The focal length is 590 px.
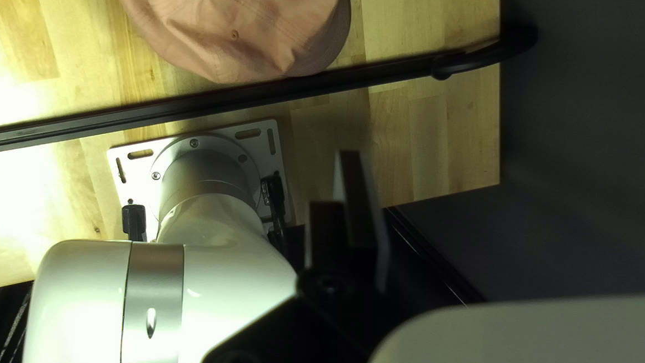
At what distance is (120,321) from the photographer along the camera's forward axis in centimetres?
35.2

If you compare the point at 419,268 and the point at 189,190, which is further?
the point at 419,268

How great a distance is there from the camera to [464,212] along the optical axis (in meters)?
0.912

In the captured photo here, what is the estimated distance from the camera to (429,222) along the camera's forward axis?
1072 mm

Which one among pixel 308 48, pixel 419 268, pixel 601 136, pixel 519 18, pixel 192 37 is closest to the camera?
pixel 192 37

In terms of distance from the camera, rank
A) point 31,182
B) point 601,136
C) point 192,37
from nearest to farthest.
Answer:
point 192,37 → point 601,136 → point 31,182

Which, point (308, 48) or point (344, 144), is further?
point (344, 144)

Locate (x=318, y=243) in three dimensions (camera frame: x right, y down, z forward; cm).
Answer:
(-0.1, 1.3, 12.0)

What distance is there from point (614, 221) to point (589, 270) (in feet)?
0.256

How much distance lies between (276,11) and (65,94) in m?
0.249

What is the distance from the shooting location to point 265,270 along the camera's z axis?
1.260ft

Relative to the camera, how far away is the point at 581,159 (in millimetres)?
613

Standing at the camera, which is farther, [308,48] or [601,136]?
[601,136]

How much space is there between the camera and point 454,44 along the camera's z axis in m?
0.684

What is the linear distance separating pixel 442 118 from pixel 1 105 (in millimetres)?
487

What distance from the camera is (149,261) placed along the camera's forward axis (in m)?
0.362

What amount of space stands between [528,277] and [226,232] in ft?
1.632

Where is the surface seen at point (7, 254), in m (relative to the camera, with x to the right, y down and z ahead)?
(-0.359, 0.083, 0.641)

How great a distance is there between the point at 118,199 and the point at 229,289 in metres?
0.332

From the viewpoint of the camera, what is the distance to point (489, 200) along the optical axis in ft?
2.709

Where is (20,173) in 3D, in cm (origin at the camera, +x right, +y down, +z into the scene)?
(-32.7, -0.9, 61.5)

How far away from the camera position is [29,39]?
574 millimetres

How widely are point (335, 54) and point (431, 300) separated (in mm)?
526
